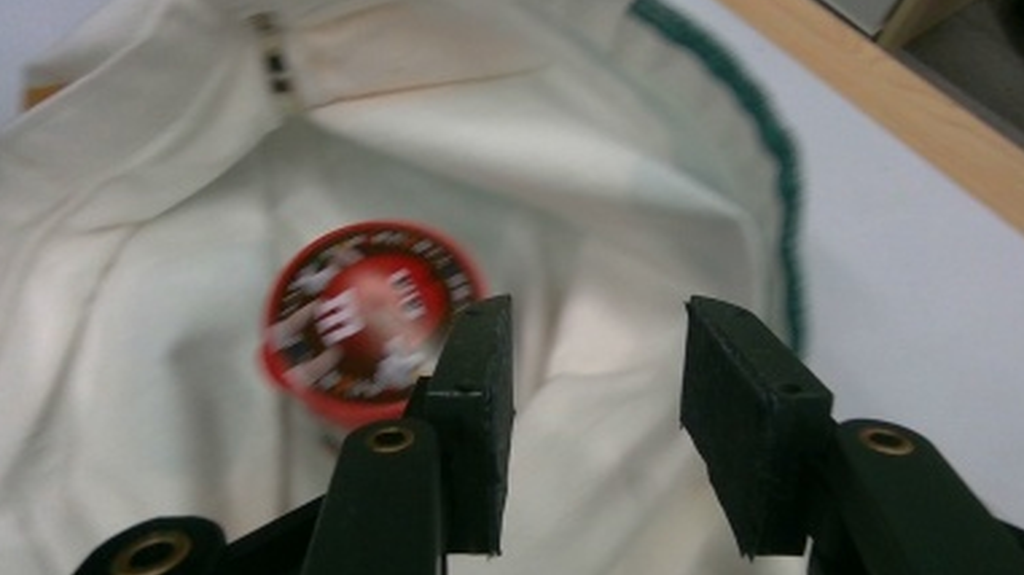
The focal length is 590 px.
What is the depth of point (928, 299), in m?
0.28
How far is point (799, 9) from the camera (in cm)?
41.4
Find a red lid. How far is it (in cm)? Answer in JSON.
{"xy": [372, 291], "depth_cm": 16.7}
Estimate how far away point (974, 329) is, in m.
0.28
